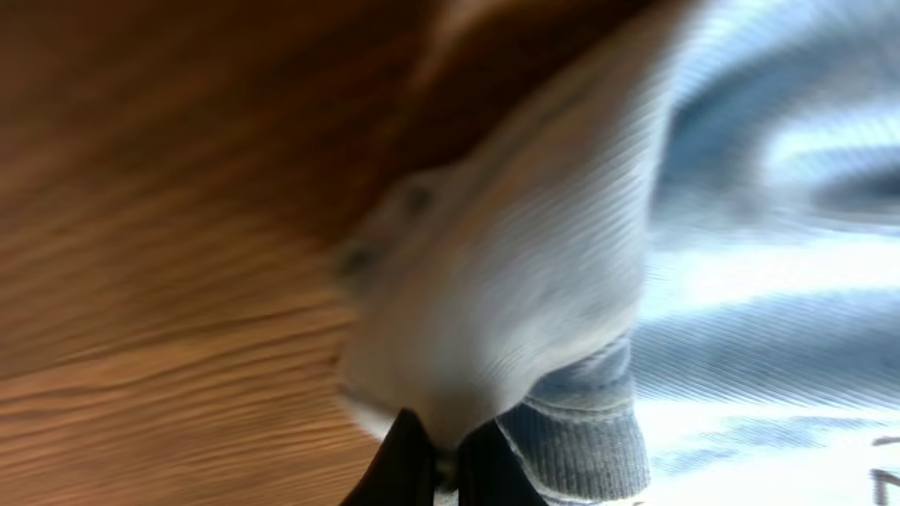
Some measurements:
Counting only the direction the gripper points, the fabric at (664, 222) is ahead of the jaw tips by thirty-six millimetres.
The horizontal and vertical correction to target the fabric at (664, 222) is fifty-four millimetres to the right and twenty-nine millimetres up.
